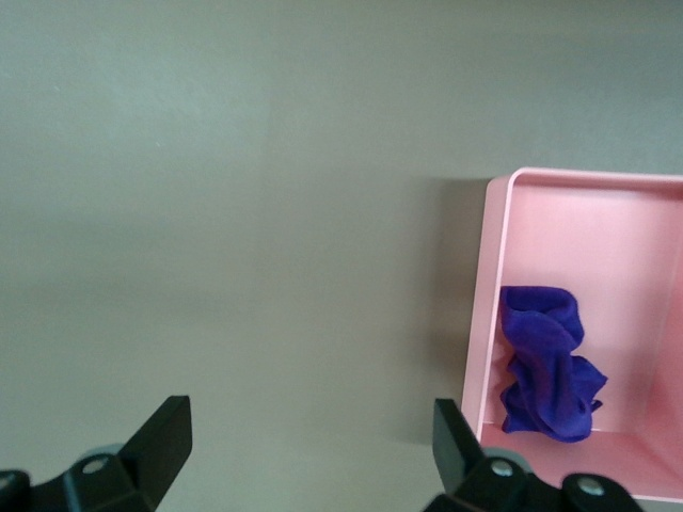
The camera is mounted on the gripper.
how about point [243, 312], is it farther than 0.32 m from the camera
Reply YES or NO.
YES
